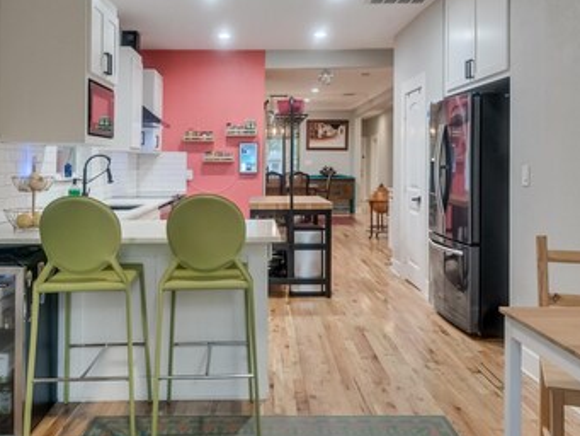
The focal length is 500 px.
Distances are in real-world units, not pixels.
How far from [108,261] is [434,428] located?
5.57 feet

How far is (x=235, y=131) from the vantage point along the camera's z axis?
19.8 feet

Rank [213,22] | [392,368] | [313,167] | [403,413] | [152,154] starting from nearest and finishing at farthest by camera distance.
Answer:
1. [403,413]
2. [392,368]
3. [213,22]
4. [152,154]
5. [313,167]

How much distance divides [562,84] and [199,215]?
199cm

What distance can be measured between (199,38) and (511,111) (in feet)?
11.7

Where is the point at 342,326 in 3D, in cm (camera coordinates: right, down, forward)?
(39, 81, 394)

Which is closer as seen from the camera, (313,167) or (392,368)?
(392,368)

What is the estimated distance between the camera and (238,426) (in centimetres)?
246

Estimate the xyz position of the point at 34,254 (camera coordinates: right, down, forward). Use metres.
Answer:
(-1.23, 0.17, 2.34)

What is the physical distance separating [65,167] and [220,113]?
2564 millimetres

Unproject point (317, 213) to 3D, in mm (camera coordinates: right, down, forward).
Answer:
(242, -59, 4706)

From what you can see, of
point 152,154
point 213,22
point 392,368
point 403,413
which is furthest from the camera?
point 152,154

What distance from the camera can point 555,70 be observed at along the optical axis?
2.67 m

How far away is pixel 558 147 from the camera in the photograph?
268 cm

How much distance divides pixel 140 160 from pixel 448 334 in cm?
404

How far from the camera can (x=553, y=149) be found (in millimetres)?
2721

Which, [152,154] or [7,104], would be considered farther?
[152,154]

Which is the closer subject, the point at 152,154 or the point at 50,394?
the point at 50,394

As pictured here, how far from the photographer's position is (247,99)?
19.9 feet

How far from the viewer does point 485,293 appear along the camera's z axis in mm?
3682

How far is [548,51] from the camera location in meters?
2.72

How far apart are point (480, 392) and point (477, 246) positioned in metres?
1.10

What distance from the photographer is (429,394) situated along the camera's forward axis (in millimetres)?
2840
